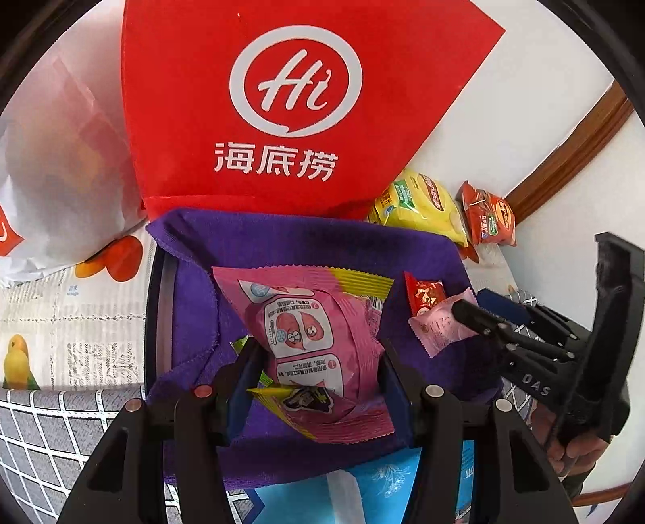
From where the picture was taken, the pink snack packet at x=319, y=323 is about 0.093 metres away.
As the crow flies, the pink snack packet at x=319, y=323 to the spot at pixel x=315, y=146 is 0.138 metres.
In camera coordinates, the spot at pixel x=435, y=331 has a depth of 0.224 metres.
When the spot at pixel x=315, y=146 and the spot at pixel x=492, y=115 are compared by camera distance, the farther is the spot at pixel x=492, y=115.
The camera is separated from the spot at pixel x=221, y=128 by 0.135 metres.
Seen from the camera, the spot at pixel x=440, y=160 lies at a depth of 0.337 metres.
